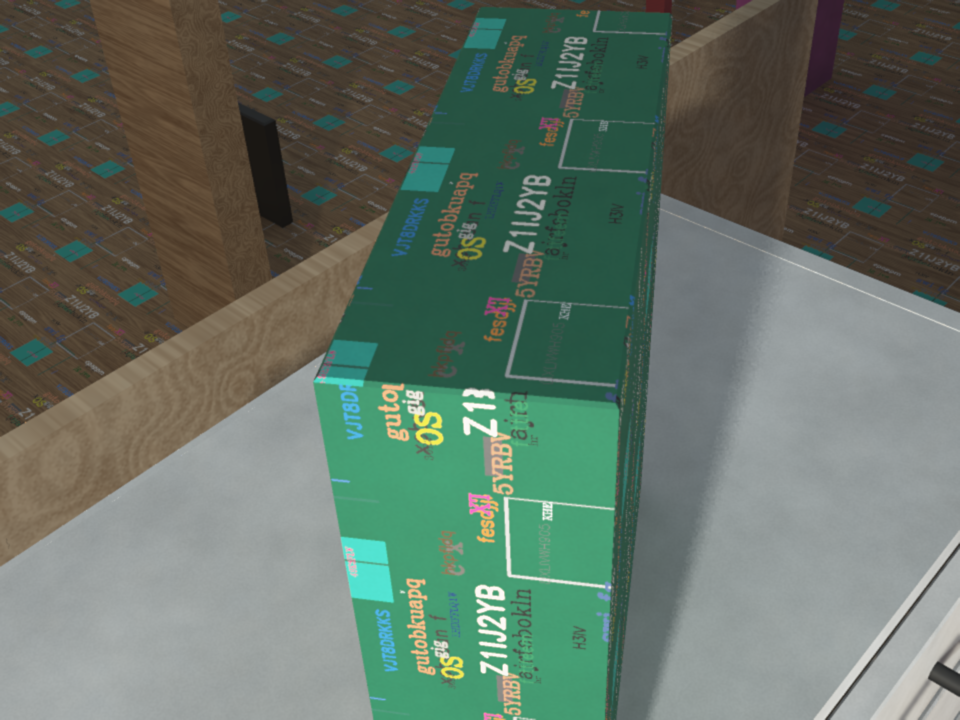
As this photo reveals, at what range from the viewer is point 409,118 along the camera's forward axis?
315.3cm

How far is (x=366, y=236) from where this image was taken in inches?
32.08

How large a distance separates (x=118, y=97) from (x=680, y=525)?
1950 millimetres

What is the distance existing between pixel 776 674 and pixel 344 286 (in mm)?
489

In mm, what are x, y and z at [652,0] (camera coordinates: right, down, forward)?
(402, -837, 2691)

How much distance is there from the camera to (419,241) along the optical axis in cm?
24.6

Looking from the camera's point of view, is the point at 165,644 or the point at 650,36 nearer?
the point at 650,36

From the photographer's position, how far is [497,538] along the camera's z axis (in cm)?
23.2

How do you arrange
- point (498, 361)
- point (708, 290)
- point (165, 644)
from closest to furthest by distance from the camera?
1. point (498, 361)
2. point (165, 644)
3. point (708, 290)

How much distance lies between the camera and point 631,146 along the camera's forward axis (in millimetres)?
273

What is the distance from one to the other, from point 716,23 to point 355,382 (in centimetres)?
93.7

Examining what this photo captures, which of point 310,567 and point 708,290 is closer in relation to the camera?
point 310,567

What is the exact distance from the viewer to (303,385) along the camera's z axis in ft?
1.67

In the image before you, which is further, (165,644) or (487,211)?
(165,644)

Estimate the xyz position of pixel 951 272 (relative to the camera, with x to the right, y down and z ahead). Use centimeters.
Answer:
(102.4, -19.0, 250.9)

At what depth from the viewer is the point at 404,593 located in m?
0.25

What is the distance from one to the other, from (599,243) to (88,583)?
27.4 centimetres

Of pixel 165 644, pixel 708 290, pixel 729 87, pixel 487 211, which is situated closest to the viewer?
pixel 487 211

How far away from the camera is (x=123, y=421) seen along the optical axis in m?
0.71

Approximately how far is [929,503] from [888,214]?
241.6cm

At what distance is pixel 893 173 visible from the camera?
9.285 feet

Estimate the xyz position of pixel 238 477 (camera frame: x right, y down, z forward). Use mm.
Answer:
(-98, 48, 468)

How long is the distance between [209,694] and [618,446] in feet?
0.76
